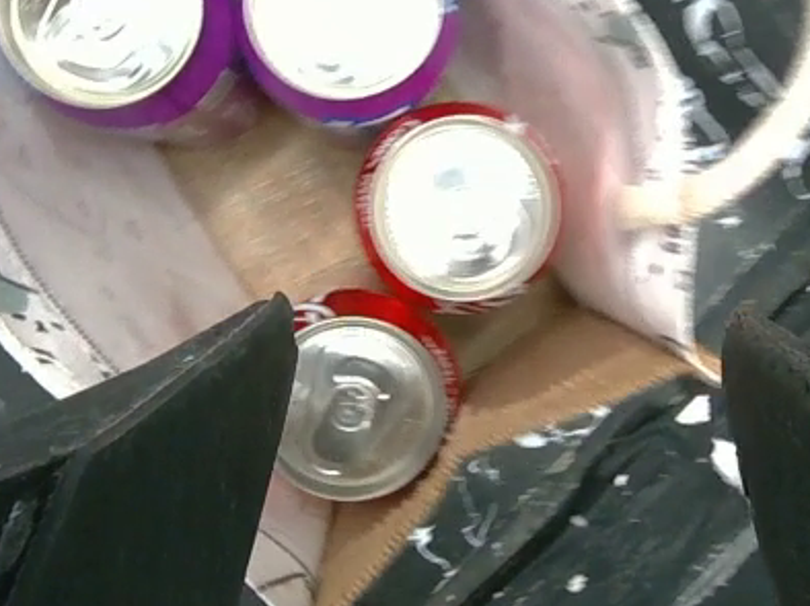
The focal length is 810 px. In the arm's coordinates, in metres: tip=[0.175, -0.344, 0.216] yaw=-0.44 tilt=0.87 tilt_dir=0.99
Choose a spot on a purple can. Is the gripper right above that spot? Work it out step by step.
Purple can: pixel (114, 5)
Spot straight below the gripper: (462, 282)
Gap right in the image ~ -0.095 m
Gap up in the image ~ 0.077 m
Image right, in the arm's axes = (cos(yaw), sin(yaw)) = (cos(-0.44), sin(-0.44)) = (0.905, -0.426)
Image up, in the arm's axes = (-sin(yaw), cos(yaw)) = (0.426, 0.905)
Move = gap right * image right + gap up * image up = -0.095 * (0.905, -0.426) + 0.077 * (0.426, 0.905) = (-0.053, 0.110) m
Target = tip + move = (0.175, -0.344) + (-0.053, 0.110) = (0.122, -0.234) m
Length of the move = sqrt((-0.053)**2 + 0.110**2) = 0.122 m
Lined up (within 0.02 m)? 0.122 >= 0.02, so no
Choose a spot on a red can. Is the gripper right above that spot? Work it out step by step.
Red can: pixel (457, 194)
Spot straight below the gripper: (462, 282)
Gap right in the image ~ -0.001 m
Gap up in the image ~ 0.025 m
Image right, in the arm's axes = (cos(yaw), sin(yaw)) = (cos(-0.44), sin(-0.44)) = (0.905, -0.426)
Image up, in the arm's axes = (-sin(yaw), cos(yaw)) = (0.426, 0.905)
Move = gap right * image right + gap up * image up = -0.001 * (0.905, -0.426) + 0.025 * (0.426, 0.905) = (0.010, 0.023) m
Target = tip + move = (0.175, -0.344) + (0.010, 0.023) = (0.185, -0.321) m
Length of the move = sqrt(0.010**2 + 0.023**2) = 0.025 m
Lined up (within 0.02 m)? 0.025 >= 0.02, so no
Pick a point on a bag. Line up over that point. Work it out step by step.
Bag: pixel (97, 247)
Spot straight below the gripper: (462, 282)
Gap right in the image ~ -0.110 m
Gap up in the image ~ 0.009 m
Image right, in the arm's axes = (cos(yaw), sin(yaw)) = (cos(-0.44), sin(-0.44)) = (0.905, -0.426)
Image up, in the arm's axes = (-sin(yaw), cos(yaw)) = (0.426, 0.905)
Move = gap right * image right + gap up * image up = -0.110 * (0.905, -0.426) + 0.009 * (0.426, 0.905) = (-0.096, 0.055) m
Target = tip + move = (0.175, -0.344) + (-0.096, 0.055) = (0.079, -0.289) m
Length of the move = sqrt((-0.096)**2 + 0.055**2) = 0.111 m
Already lined up (within 0.02 m)? 0.111 >= 0.02, so no
